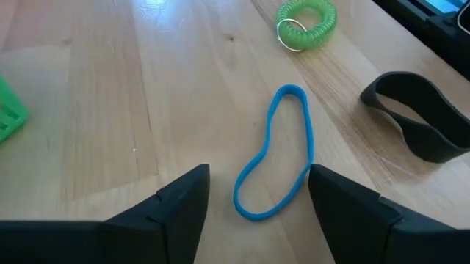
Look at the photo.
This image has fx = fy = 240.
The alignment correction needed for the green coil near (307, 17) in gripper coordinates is 4 centimeters to the right and 8 centimeters up.
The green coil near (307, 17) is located 13 centimeters from the end effector's fingertips.
